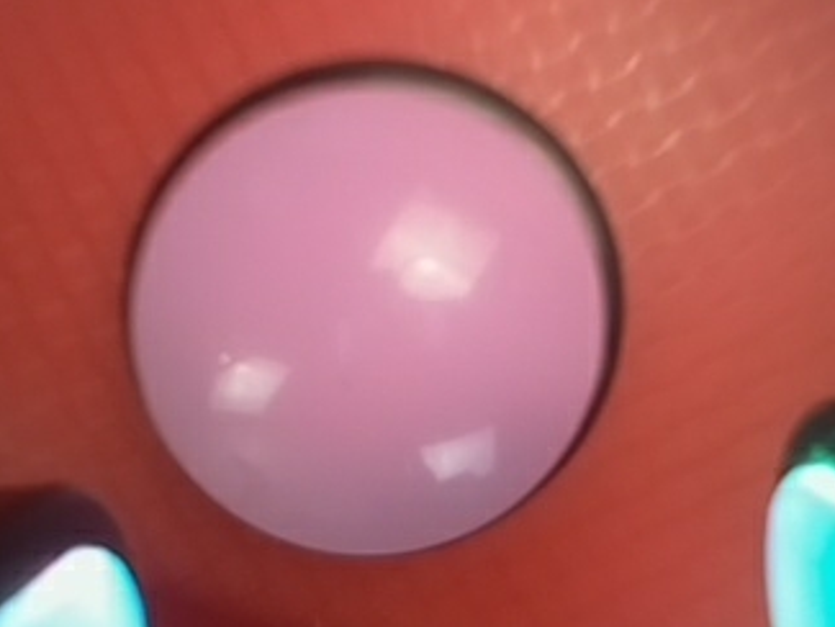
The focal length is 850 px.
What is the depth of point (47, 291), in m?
0.155
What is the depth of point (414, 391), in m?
0.124
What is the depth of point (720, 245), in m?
0.161
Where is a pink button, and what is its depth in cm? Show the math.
Location: (368, 312)
Edges: (127, 309), (617, 309)
Span in the image = 617 - 127 = 490 px
Real span: about 7.3 cm
Distance = focal length * real span / span in the image = 850 * 7.3 / 490 = 12.7 cm
